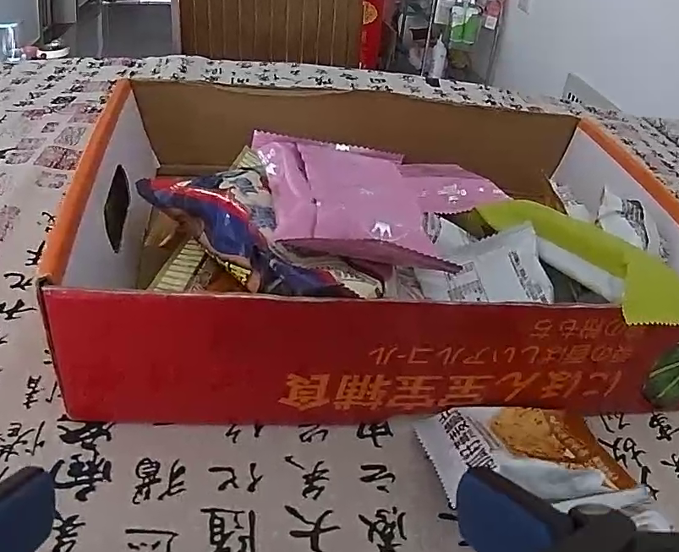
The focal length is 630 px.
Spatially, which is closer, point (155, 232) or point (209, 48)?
point (155, 232)

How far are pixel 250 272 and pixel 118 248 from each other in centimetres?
7.6

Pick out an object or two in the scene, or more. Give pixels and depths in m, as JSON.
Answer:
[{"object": "red cardboard box", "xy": [353, 377], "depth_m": 0.238}]

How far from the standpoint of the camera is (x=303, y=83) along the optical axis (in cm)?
62.6

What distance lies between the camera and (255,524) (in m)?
0.213

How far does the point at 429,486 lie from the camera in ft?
0.783

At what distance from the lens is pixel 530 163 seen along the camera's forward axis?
454 mm

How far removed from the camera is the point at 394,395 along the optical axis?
24.8 centimetres

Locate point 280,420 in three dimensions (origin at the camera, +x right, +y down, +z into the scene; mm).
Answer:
(-23, 58, 250)

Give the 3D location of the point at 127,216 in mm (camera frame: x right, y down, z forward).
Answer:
(-110, -32, 318)

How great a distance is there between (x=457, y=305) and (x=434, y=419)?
0.060 metres

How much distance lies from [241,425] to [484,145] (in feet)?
0.930

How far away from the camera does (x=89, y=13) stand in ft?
12.353

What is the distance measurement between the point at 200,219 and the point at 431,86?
1.539ft

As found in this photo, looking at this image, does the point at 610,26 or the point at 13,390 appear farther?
the point at 610,26

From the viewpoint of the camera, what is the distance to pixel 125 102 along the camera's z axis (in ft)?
1.165

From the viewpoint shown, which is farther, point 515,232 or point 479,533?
point 515,232

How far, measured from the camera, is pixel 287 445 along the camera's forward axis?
0.245 metres
